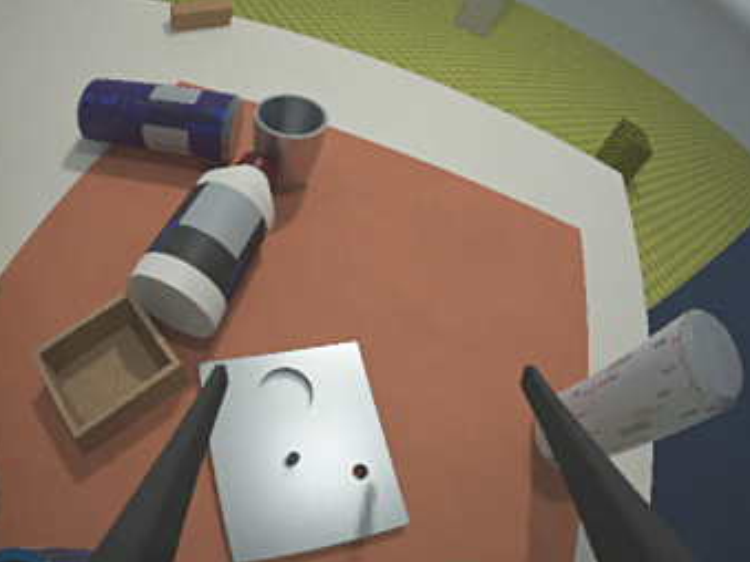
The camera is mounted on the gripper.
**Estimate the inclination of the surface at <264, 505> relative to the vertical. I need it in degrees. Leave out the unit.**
90

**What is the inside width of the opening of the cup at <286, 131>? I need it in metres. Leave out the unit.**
0.047

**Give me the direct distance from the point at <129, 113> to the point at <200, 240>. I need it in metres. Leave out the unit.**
0.146

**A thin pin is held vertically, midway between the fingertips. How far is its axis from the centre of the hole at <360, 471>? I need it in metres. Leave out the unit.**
0.025

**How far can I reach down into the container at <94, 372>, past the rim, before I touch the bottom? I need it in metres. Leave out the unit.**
0.027

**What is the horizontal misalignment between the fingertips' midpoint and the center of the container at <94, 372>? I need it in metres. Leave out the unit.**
0.122

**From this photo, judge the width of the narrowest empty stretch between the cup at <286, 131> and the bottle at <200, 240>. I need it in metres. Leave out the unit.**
0.005

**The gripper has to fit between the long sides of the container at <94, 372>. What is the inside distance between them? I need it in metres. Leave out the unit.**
0.048

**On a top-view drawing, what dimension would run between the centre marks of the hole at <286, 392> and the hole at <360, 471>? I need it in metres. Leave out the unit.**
0.059

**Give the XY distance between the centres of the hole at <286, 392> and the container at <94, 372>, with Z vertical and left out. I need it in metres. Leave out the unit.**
0.099

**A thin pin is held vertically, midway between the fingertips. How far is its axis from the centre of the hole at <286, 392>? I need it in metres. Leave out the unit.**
0.036

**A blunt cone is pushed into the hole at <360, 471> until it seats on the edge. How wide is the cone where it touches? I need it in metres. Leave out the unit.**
0.009

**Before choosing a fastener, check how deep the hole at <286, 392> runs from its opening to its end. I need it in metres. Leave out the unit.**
0.006

